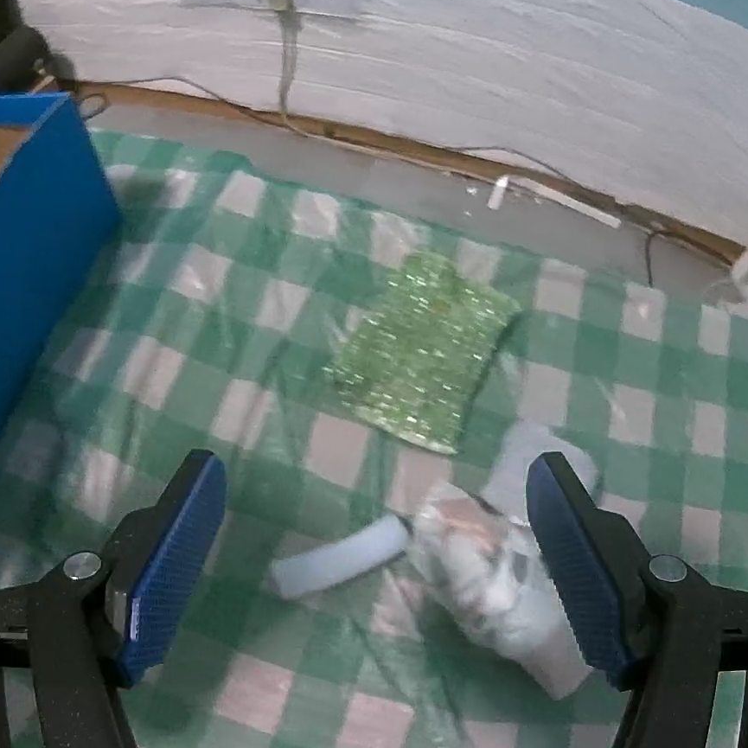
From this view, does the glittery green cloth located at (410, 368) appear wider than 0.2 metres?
No.
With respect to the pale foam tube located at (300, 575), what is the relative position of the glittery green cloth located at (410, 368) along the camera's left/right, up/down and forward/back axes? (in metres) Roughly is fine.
right: 0.06 / up: 0.10 / forward: 0.06
